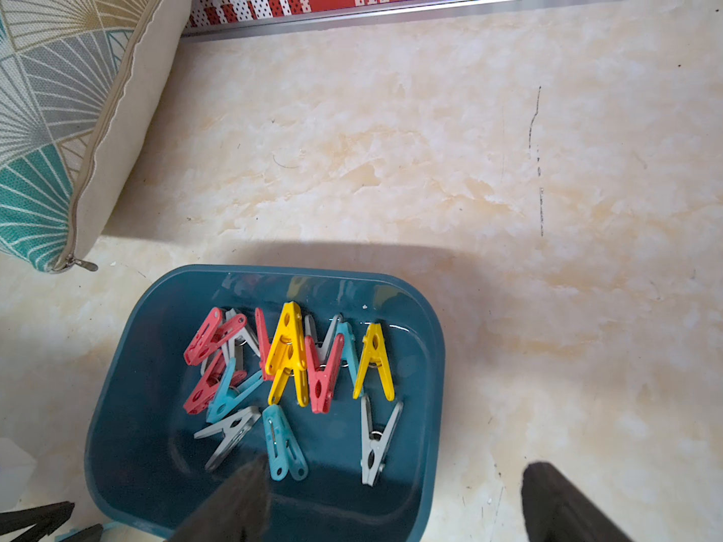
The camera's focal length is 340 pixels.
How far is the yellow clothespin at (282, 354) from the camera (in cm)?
27.6
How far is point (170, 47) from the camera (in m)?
0.408
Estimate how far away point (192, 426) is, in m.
0.290
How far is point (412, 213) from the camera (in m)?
0.311
